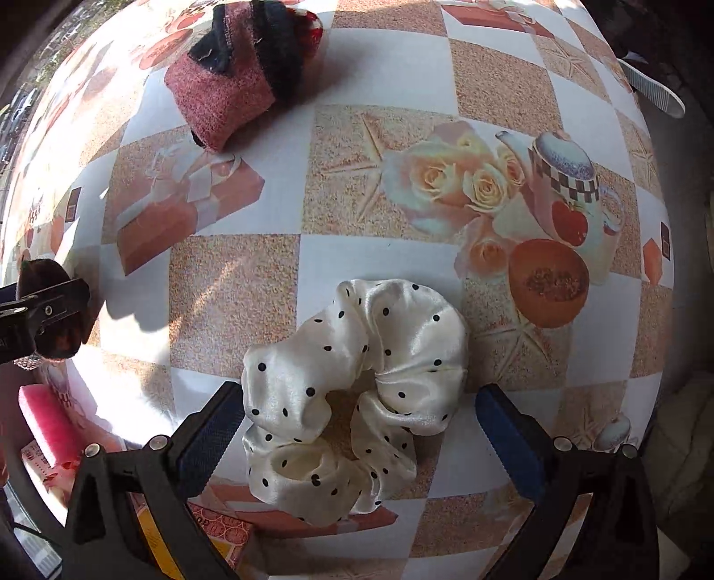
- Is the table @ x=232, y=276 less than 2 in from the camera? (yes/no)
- No
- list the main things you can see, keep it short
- scrunchie, folded cloth item, patterned tablecloth, gripper jaws, pink object, boxes
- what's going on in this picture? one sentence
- A gripper is held over a table with a patterned cloth, with a hair scrunchie between its jaws and a bundled fabric item farther back.
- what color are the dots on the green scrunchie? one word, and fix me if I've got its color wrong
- White
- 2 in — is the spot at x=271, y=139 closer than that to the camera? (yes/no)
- No
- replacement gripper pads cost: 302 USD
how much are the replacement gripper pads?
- 302 USD
